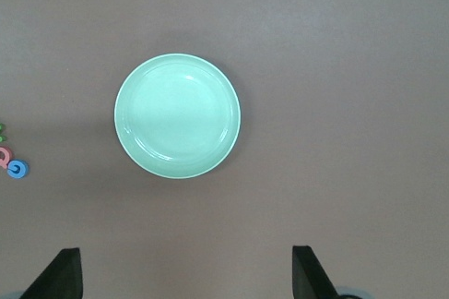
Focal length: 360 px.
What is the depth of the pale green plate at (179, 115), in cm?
56.2
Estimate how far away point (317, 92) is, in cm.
57.3
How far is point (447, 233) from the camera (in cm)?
60.4
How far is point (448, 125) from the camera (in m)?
0.57
